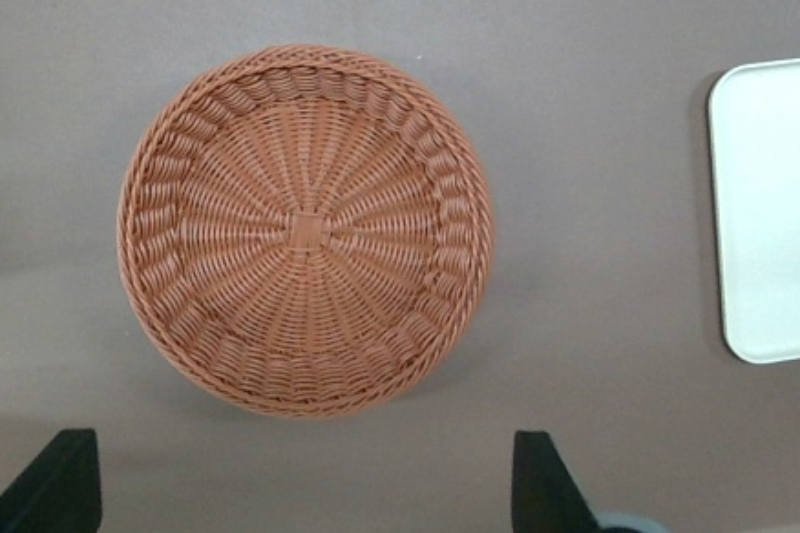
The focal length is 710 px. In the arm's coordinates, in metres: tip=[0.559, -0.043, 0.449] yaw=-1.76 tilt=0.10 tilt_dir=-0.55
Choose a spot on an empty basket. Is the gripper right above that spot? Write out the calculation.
Empty basket: pixel (307, 230)
Where the gripper would land: (329, 241)
Error right in the image ≈ -0.018 m
Error up in the image ≈ 0.010 m
Image right, in the arm's axes = (cos(yaw), sin(yaw)) = (cos(-1.76), sin(-1.76)) = (-0.188, -0.982)
Image up, in the arm's axes = (-sin(yaw), cos(yaw)) = (0.982, -0.188)
Move = error right * image right + error up * image up = -0.018 * (-0.188, -0.982) + 0.010 * (0.982, -0.188) = (0.013, 0.016) m
Target = tip + move = (0.559, -0.043) + (0.013, 0.016) = (0.572, -0.027) m
Distance to move = sqrt(0.013^2 + 0.016^2) = 0.021 m
Lined up (within 0.02 m)? 0.021 >= 0.02, so no
